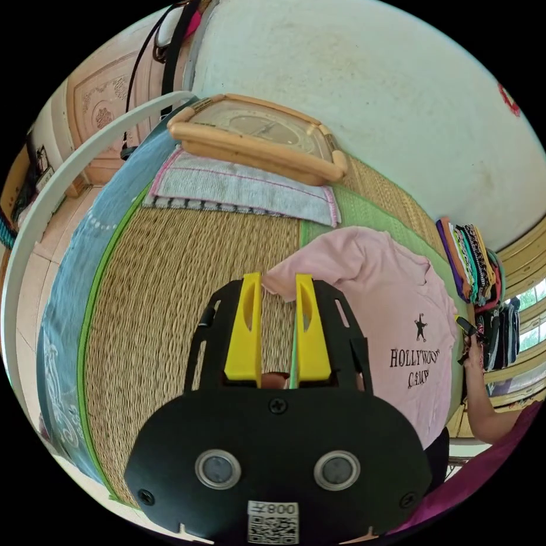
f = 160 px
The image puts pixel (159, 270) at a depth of 7.9 inches.
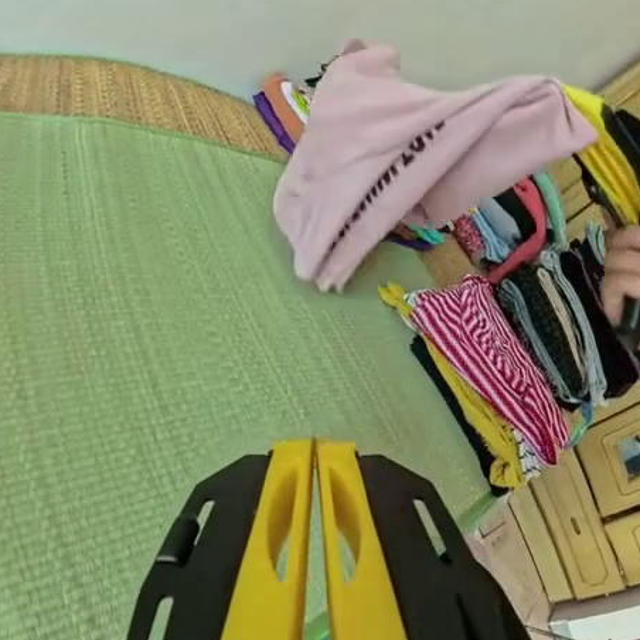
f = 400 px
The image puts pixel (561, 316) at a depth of 43.7 inches.
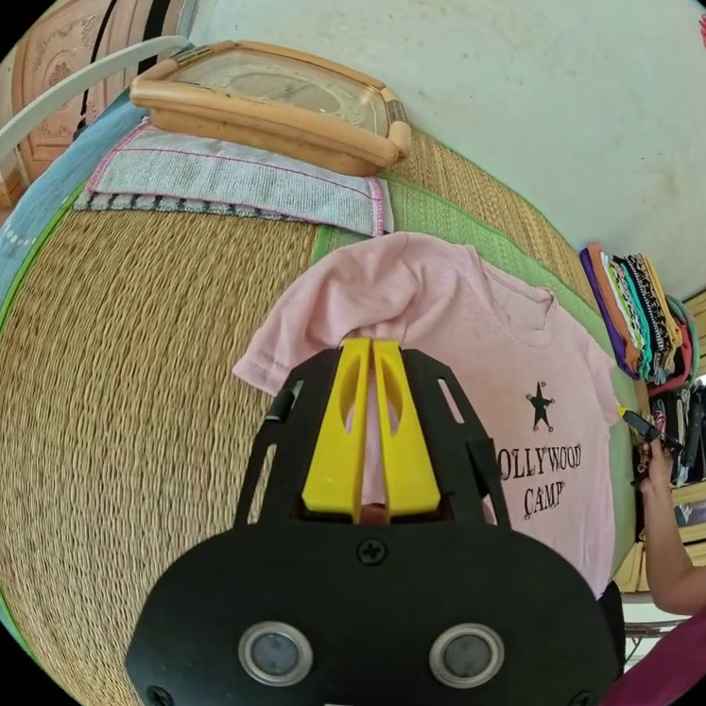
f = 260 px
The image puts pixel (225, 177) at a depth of 9.3 inches.
